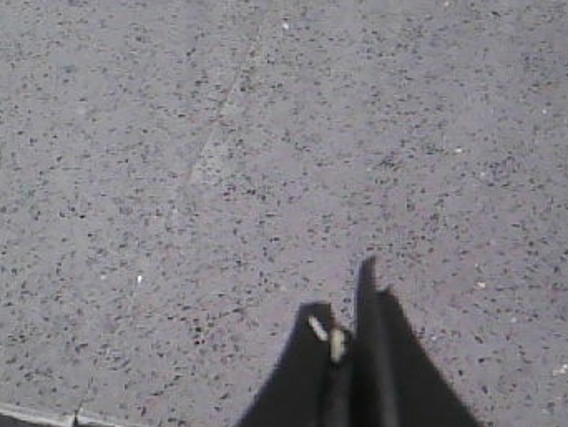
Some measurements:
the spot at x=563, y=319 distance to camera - 12.4 inches
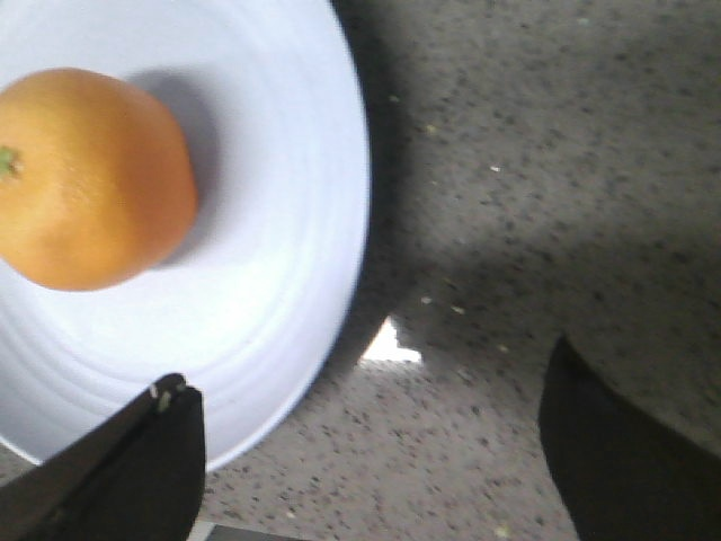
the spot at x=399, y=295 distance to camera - 7.9 inches
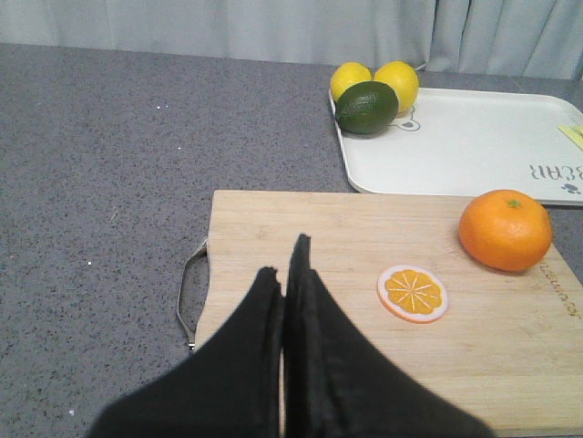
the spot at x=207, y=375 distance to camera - 2.7 inches
